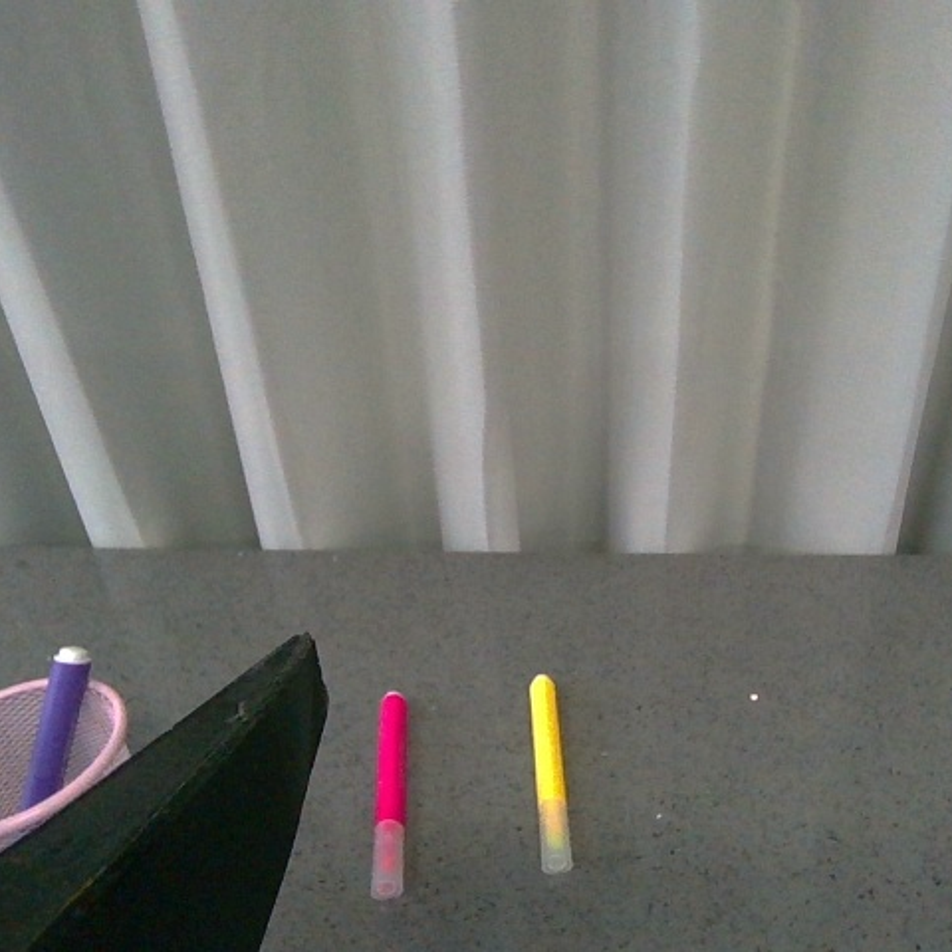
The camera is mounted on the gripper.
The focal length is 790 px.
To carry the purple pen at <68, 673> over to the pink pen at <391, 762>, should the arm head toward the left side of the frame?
no
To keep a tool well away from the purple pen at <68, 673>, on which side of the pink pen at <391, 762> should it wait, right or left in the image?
right
